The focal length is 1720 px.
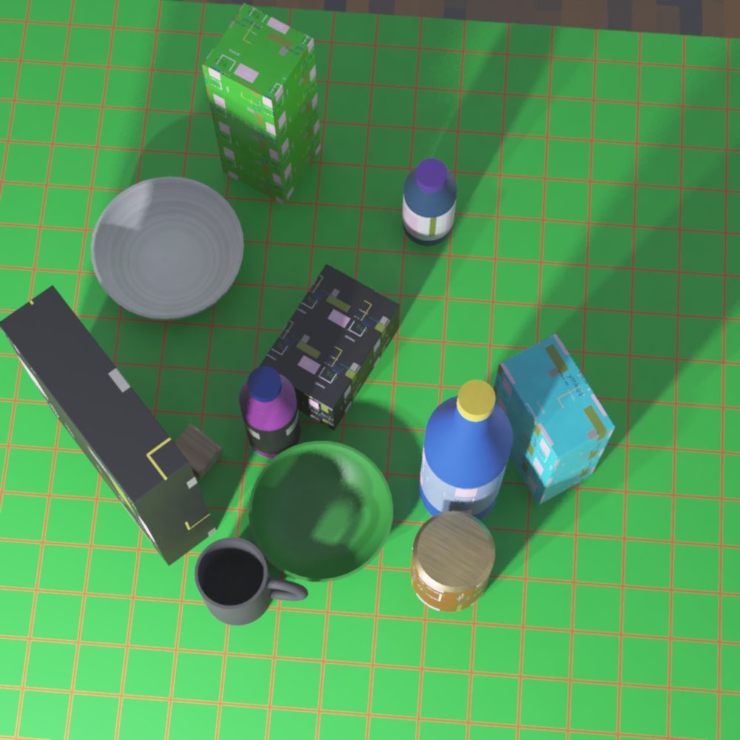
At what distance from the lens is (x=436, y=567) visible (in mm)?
1534

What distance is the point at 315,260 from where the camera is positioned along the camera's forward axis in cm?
174.2

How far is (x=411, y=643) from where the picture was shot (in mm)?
1623

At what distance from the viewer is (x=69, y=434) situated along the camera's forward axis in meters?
1.674

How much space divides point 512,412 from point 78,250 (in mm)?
487

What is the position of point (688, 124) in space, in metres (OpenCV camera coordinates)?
(0.331, -0.255, 1.788)

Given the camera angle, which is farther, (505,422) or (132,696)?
(132,696)

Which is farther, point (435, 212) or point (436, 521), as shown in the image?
point (435, 212)

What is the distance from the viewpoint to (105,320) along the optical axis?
67.82 inches

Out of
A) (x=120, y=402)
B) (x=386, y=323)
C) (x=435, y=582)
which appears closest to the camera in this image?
(x=120, y=402)

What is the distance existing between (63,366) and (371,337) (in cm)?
33.1

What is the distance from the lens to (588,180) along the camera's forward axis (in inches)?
69.64

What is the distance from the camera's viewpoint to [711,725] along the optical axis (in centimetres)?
160.0

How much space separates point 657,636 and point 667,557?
0.250ft

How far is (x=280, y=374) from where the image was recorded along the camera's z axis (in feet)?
5.348

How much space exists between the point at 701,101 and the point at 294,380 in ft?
1.755

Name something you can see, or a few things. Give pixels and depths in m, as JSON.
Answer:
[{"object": "bottle", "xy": [269, 412], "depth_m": 1.555}, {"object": "box", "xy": [551, 418], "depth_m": 1.509}]

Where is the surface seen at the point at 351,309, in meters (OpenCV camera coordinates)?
(-0.017, -0.058, 1.650)
